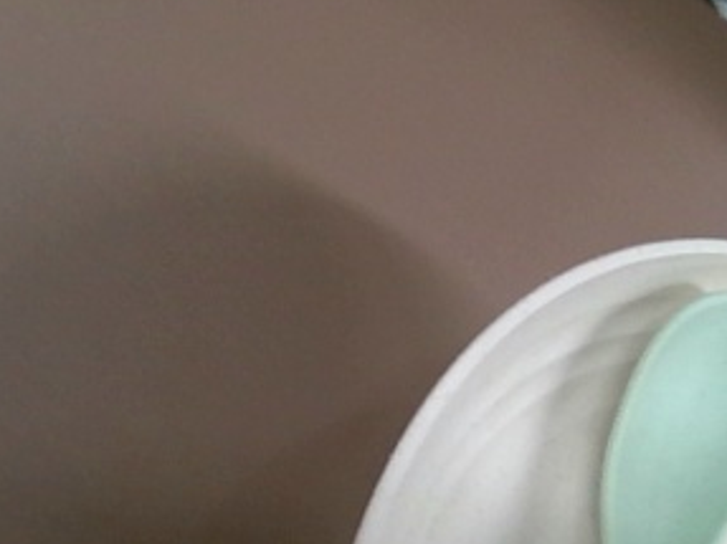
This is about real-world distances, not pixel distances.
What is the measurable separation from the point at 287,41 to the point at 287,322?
8.9 cm

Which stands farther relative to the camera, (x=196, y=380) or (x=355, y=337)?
(x=355, y=337)

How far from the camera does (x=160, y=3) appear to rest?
307 mm

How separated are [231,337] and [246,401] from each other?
0.79 inches

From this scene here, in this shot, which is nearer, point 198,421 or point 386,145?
point 198,421

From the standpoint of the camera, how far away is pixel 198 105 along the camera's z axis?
30.8cm

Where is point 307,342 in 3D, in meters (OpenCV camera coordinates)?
(-0.018, 0.023, 0.314)

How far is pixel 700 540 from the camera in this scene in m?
0.177

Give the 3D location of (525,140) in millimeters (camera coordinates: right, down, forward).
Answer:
(57, -46, 352)

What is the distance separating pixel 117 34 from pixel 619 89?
0.593ft

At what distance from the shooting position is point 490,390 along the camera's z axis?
0.172 meters

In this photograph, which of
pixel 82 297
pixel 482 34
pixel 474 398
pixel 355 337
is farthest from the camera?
pixel 482 34

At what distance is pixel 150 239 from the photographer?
0.978 feet

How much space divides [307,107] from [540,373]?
168 mm

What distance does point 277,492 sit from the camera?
0.999 ft

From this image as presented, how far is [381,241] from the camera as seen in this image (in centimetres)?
32.7

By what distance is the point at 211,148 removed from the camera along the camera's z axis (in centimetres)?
30.9

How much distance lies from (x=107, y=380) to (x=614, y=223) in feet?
0.623

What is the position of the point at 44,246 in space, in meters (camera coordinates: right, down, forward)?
(-0.091, -0.007, 0.286)

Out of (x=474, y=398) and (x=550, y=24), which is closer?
(x=474, y=398)

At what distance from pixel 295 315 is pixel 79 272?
0.218ft

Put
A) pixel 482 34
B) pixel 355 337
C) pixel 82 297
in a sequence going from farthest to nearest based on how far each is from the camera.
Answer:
1. pixel 482 34
2. pixel 355 337
3. pixel 82 297

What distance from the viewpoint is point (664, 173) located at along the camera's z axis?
37.4 cm
